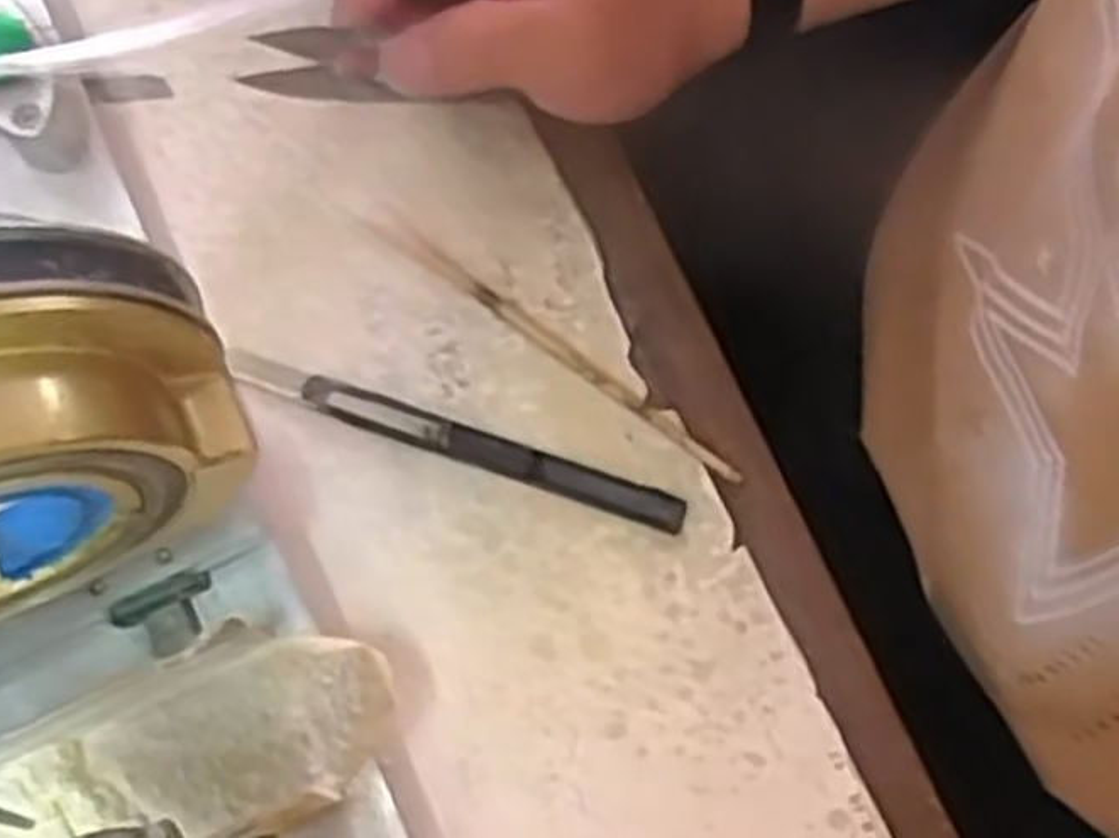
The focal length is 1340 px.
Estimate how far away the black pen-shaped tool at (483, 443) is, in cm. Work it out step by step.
Edges: (226, 362), (685, 519)
True span across the view ~ 15.4 cm
Span in the image = sqrt((685 - 226)**2 + (519 - 362)**2) = 485 px
Distance from the camera = focal length * true span / span in the image = 1340 * 15.4 / 485 = 42.5 cm
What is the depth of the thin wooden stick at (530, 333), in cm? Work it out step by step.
Edges: (377, 221), (742, 478)
True span across the view ~ 14.5 cm
Span in the image = sqrt((742 - 377)**2 + (478 - 221)**2) = 446 px
Distance from the camera = focal length * true span / span in the image = 1340 * 14.5 / 446 = 43.6 cm
